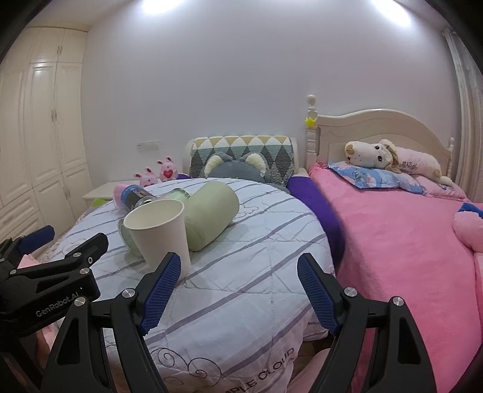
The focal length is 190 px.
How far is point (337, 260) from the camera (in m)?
0.60
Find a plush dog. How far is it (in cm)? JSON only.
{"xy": [383, 154], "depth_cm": 87.4}
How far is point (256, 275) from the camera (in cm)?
21.3
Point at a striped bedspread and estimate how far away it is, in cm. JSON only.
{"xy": [232, 329], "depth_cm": 14.8}
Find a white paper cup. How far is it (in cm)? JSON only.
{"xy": [160, 213], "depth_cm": 22.3}
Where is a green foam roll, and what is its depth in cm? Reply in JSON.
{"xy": [212, 208], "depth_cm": 26.4}
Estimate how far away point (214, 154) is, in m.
1.10
